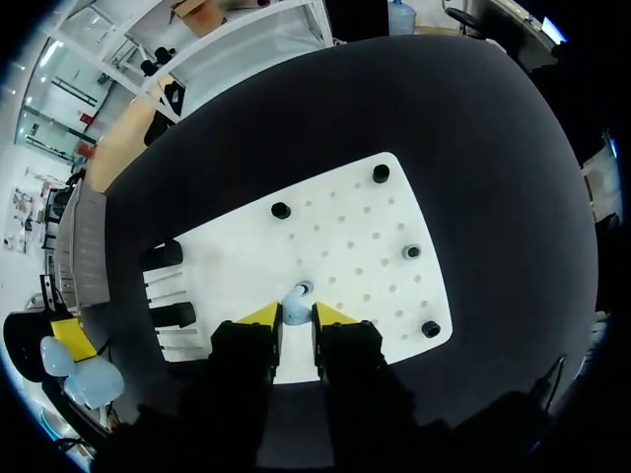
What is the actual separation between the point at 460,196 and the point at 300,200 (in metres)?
0.136

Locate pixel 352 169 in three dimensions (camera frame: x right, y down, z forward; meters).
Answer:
(0.039, -0.047, 0.157)

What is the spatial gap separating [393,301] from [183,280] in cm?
19.1

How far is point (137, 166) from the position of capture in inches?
10.01

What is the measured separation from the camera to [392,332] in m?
0.130

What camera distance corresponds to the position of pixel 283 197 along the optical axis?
6.60 inches

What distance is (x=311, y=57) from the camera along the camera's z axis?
0.199 m

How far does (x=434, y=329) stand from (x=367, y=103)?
0.204m

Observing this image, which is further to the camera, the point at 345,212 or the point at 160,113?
the point at 160,113

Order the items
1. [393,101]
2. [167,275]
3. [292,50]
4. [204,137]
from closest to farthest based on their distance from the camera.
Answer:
[393,101] → [167,275] → [204,137] → [292,50]

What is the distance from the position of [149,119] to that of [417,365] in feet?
8.710

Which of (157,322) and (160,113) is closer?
(157,322)

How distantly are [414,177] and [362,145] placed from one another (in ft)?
0.171

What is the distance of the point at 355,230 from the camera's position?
15.0 cm

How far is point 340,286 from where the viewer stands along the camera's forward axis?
5.74 inches

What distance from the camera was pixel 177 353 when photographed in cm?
17.2

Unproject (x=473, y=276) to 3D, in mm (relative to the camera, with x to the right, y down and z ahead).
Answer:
(137, 37, 123)

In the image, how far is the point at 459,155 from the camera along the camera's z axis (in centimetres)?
14.0

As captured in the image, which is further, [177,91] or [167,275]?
[177,91]

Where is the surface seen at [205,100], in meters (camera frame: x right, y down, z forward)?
(-0.662, -0.881, 1.098)

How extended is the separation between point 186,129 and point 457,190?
32.0 cm

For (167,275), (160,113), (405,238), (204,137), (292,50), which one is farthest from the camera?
(160,113)

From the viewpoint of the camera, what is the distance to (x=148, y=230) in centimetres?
21.6
